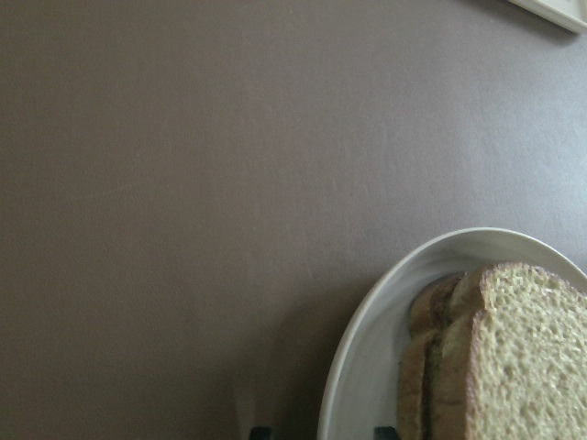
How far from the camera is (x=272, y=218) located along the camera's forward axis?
19.2 centimetres

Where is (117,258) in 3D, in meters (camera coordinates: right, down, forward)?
(-0.067, 0.014, 0.162)

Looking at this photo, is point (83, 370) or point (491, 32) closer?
point (83, 370)

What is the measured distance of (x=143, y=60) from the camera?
18.5 centimetres

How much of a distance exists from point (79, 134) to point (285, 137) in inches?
3.49

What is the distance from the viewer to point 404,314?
0.200 m

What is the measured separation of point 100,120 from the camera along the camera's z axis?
171mm

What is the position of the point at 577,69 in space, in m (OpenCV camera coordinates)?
(0.217, -0.117, 0.324)

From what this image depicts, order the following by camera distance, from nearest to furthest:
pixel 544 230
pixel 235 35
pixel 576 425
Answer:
1. pixel 576 425
2. pixel 235 35
3. pixel 544 230

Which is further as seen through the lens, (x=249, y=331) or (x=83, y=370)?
(x=249, y=331)

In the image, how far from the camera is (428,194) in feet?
0.763

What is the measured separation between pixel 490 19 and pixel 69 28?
0.264 metres

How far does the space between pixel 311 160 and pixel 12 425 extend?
15.5 centimetres

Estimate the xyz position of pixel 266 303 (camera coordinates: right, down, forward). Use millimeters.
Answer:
(-12, 34, 181)

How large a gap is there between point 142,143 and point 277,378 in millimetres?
111

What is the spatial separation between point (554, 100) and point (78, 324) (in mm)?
326

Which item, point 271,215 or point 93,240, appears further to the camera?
point 271,215

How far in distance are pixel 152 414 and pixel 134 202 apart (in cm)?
8.0

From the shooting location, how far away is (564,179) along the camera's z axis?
0.933 feet

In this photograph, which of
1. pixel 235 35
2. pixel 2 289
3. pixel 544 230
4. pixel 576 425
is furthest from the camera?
pixel 544 230

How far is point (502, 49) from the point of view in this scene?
0.291 m

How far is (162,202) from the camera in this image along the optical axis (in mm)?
174

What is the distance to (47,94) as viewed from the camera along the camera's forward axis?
165 mm
